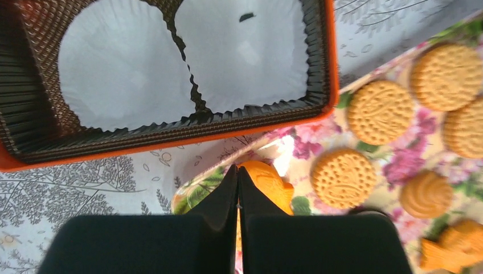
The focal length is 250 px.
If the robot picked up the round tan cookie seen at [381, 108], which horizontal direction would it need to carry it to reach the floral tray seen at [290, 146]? left
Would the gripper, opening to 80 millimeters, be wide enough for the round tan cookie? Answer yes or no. yes
